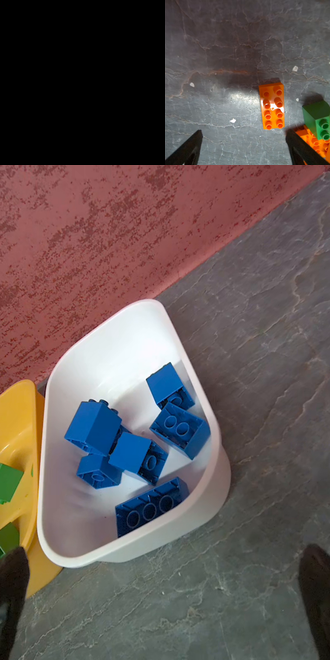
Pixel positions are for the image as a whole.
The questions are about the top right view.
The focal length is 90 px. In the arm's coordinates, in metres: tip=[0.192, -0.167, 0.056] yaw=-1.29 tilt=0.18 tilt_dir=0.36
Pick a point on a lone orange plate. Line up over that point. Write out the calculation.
Lone orange plate: at (272, 105)
Going straight down, the gripper lands at: (243, 107)
Gap right in the picture ~ 0.039 m
Gap up in the picture ~ 0.010 m
Picture right, in the arm's axes = (cos(yaw), sin(yaw)) = (cos(-1.29), sin(-1.29)) = (0.277, -0.961)
Picture up, in the arm's axes = (-sin(yaw), cos(yaw)) = (0.961, 0.277)
Move = gap right * picture right + gap up * picture up = 0.039 * (0.277, -0.961) + 0.010 * (0.961, 0.277) = (0.020, -0.035) m
New position = tip + move = (0.192, -0.167) + (0.020, -0.035) = (0.212, -0.202) m
Distance to move = sqrt(0.020**2 + (-0.035)**2) = 0.040 m
Lined up before moving (within 0.02 m)? 0.040 >= 0.02, so no
